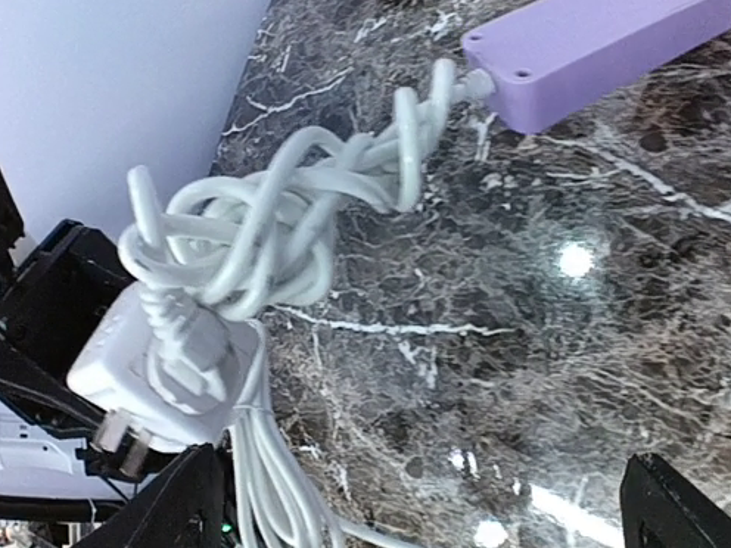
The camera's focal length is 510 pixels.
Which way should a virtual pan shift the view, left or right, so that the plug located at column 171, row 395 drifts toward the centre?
left
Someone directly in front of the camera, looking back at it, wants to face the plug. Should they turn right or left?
right
